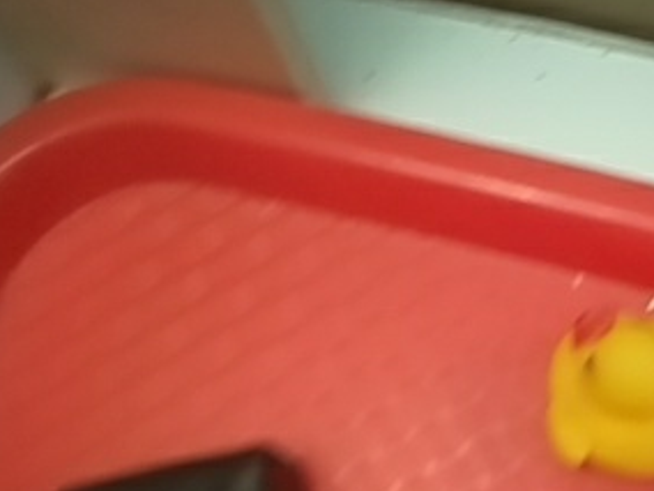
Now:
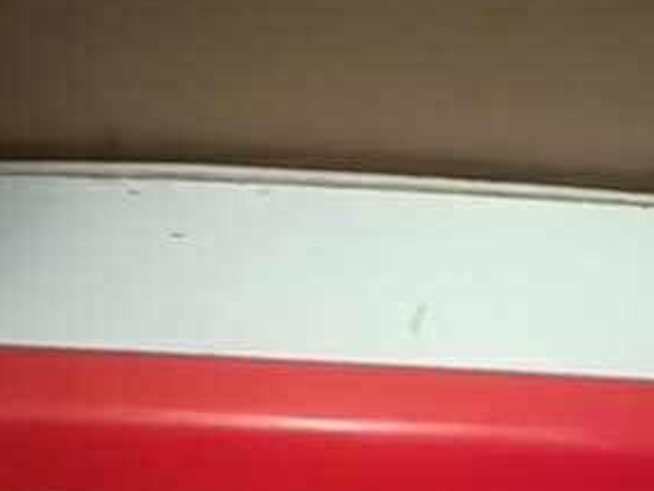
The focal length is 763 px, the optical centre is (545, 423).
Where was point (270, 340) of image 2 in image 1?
[599, 162]
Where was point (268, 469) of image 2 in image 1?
[606, 246]
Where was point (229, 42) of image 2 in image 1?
out of view
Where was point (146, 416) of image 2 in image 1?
[543, 196]
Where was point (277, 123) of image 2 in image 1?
[633, 4]
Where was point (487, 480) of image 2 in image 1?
out of view
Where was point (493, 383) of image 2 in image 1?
out of view
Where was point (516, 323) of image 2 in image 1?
out of view
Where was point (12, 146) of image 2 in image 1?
out of view
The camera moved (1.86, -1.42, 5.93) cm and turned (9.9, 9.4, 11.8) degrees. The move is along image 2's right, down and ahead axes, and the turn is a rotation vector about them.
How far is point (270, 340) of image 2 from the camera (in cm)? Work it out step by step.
In image 1: (599, 162)
Lens distortion: small
Corrected for the turn = (599, 162) rotated by (-9.9, -9.4, -11.8) degrees = (435, 308)
Shift in x = 435 - 270 = 165 px
Pixels from centre = 435 - 545 = -110 px
Depth = (focal length · move right - pixels from centre · move ahead) / shift = (763 · 1.86 - (-110) · 5.93) / 165 = (1419.18 - (-652.3)) / 165 = 2071.48 / 165 = 12.6 cm
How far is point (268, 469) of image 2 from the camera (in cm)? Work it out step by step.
In image 1: (606, 246)
Lens distortion: small
Corrected for the turn = (606, 246) rotated by (-9.9, -9.4, -11.8) degrees = (458, 384)
Shift in x = 458 - 268 = 190 px
Pixels from centre = 458 - 545 = -87 px
Depth = (focal length · move right - pixels from centre · move ahead) / shift = (763 · 1.86 - (-87) · 5.93) / 190 = (1419.18 - (-515.91)) / 190 = 1935.09 / 190 = 10.2 cm
